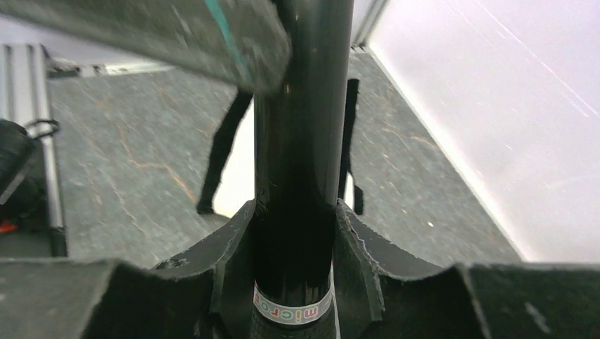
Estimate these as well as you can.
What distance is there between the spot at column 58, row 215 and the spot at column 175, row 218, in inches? Around 5.7 in, point to point.
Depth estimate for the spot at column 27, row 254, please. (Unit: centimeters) Close to 36.8 cm.
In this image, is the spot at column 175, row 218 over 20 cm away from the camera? Yes.
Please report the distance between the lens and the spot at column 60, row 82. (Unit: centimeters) Maybe 51.4 cm.
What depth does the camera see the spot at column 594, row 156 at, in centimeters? About 48.0 cm from the camera.
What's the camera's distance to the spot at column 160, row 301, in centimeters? Maybe 4.5 cm.
